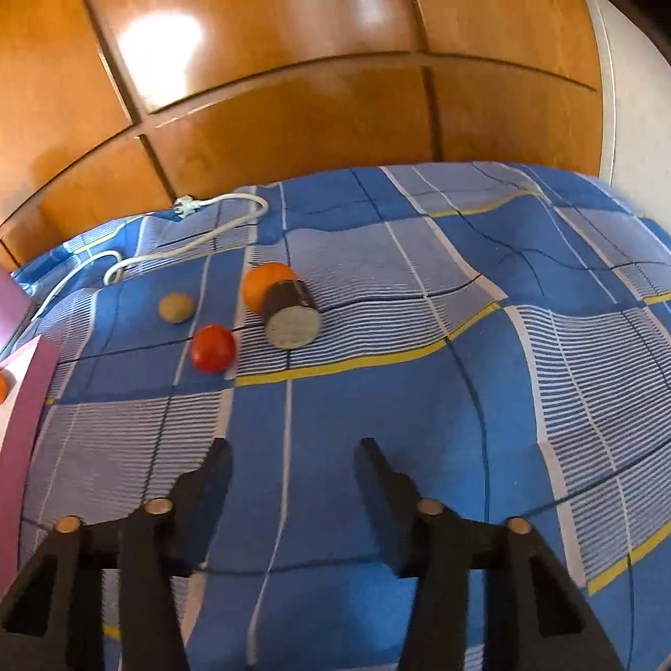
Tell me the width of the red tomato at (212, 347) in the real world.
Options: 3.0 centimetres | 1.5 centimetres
3.0 centimetres
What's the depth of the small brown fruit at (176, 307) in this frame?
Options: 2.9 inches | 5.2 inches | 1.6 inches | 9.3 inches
9.3 inches
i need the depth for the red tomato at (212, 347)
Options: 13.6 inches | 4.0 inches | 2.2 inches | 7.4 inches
7.4 inches
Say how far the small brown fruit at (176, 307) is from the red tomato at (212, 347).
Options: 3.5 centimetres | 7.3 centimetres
7.3 centimetres
